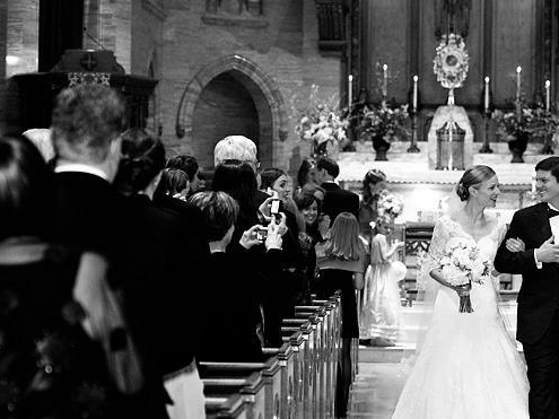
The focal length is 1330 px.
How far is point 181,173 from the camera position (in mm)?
7214

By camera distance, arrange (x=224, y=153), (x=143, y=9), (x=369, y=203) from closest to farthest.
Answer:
(x=224, y=153), (x=369, y=203), (x=143, y=9)

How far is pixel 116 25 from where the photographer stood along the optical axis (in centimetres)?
1736

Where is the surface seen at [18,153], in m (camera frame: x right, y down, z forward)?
(-0.59, -0.13, 3.02)

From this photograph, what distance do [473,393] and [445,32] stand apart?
1488 cm

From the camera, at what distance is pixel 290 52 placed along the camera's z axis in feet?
70.4

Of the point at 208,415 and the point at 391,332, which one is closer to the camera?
the point at 208,415

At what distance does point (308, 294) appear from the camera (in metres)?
9.08

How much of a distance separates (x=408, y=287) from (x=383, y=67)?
6.52 metres

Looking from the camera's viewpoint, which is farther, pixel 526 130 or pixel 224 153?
pixel 526 130

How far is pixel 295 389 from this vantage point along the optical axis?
21.5ft

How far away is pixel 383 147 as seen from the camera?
19.9 meters

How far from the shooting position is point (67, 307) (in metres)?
3.02

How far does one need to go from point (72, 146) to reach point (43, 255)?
0.80 m

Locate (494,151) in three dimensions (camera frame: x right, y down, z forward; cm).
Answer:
(335, -90, 2072)

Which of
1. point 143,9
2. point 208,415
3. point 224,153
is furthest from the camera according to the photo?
point 143,9

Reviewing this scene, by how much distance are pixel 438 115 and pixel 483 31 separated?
3.02m

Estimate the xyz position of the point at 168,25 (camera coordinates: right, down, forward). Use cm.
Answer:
(-169, -282, 2045)

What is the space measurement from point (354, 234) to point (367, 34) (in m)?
11.5

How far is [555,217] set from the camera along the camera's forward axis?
26.0 ft

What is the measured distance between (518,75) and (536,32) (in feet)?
3.67

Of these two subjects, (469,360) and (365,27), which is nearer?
(469,360)

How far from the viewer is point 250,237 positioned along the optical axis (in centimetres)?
609
